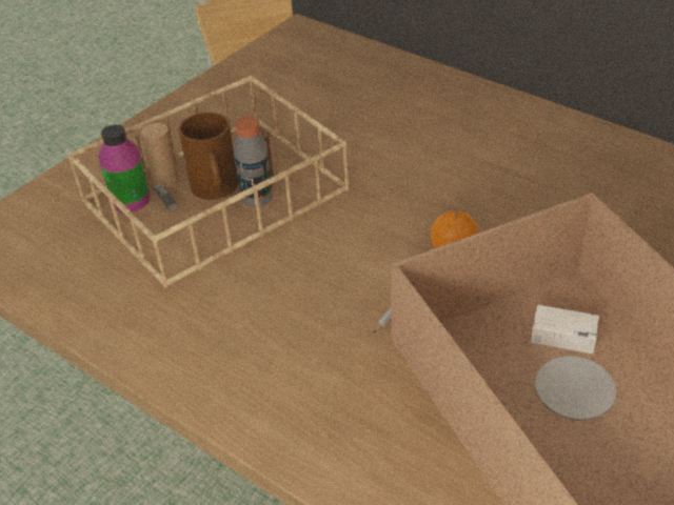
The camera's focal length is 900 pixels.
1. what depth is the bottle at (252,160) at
Approximately 1173 mm
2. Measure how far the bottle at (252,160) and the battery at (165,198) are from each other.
Approximately 139 mm
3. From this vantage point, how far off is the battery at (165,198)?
Approximately 1225 mm
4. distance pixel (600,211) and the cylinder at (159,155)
Approximately 584 mm
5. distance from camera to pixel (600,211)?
Approximately 1013 mm
